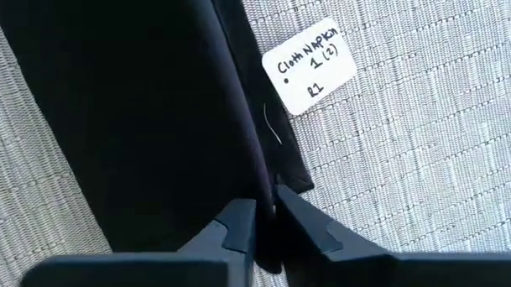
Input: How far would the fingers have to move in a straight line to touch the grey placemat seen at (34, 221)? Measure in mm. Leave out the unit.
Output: 121
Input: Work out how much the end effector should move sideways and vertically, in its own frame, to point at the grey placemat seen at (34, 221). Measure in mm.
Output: left 117; down 26
